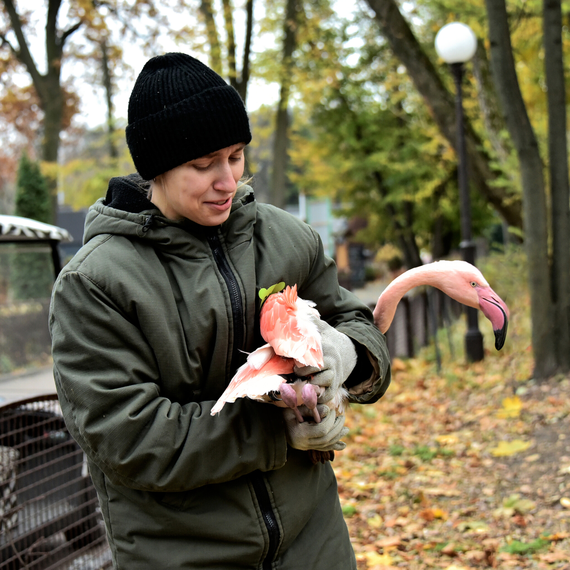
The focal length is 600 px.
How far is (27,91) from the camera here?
62.4 feet

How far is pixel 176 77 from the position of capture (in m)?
1.73

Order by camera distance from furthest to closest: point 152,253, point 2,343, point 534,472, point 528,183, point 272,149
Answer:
point 272,149
point 2,343
point 528,183
point 534,472
point 152,253

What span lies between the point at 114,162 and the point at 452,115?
1204 centimetres

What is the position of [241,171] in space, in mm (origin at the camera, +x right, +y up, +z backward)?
(-132, 343, -1827)

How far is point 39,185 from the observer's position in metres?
17.5

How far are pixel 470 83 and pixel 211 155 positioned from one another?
14.6 m

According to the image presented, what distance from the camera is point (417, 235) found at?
2178 cm

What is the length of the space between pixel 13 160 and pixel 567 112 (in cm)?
2380

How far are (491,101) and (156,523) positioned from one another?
1172 cm

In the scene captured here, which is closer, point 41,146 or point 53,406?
point 53,406

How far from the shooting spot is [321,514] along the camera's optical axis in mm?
1901

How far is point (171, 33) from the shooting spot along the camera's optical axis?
14.7m

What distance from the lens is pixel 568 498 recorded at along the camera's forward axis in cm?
433

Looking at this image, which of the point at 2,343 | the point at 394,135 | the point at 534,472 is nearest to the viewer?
the point at 534,472

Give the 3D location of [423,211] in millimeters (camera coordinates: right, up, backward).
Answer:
(4608, 2455, -20125)

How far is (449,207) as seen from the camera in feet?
61.9

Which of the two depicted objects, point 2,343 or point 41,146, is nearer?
point 2,343

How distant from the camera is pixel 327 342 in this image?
1.73m

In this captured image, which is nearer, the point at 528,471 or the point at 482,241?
the point at 528,471

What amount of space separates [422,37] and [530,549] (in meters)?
17.1

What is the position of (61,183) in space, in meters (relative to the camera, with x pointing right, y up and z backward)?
(-6.93, 3.14, -18.72)

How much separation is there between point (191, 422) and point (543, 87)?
43.1 feet
